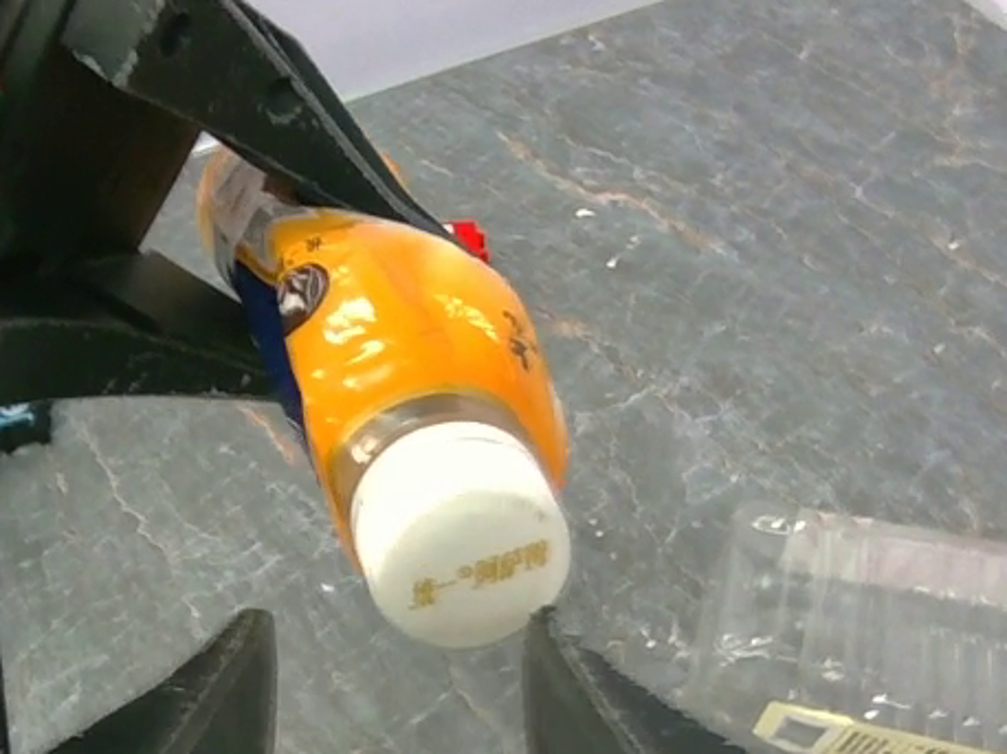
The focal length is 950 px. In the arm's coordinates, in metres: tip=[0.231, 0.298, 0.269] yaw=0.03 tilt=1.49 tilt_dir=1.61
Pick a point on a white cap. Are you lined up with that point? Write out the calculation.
White cap: pixel (465, 537)
Spot straight below the gripper: (398, 624)
Gap right in the image ≈ 0.012 m
Gap up in the image ≈ 0.001 m
Image right, in the arm's axes = (cos(yaw), sin(yaw)) = (cos(0.03), sin(0.03)) = (1.000, 0.030)
Image up, in the arm's axes = (-sin(yaw), cos(yaw)) = (-0.030, 1.000)
Move = gap right × image right + gap up × image up = 0.012 × (1.000, 0.030) + 0.001 × (-0.030, 1.000) = (0.012, 0.001) m
Goal = tip + move = (0.231, 0.298) + (0.012, 0.001) = (0.243, 0.299) m
Length of the move = √(0.012² + 0.001²) = 0.012 m
Lined up (within 0.02 m)? 0.012 < 0.02, so yes
